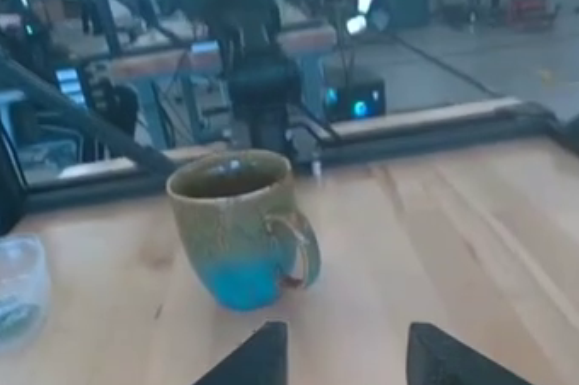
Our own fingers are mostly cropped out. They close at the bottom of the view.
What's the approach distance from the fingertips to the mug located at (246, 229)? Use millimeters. 300
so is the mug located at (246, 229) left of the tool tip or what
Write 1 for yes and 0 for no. 1
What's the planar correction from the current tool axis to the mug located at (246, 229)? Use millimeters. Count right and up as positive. -48, -59
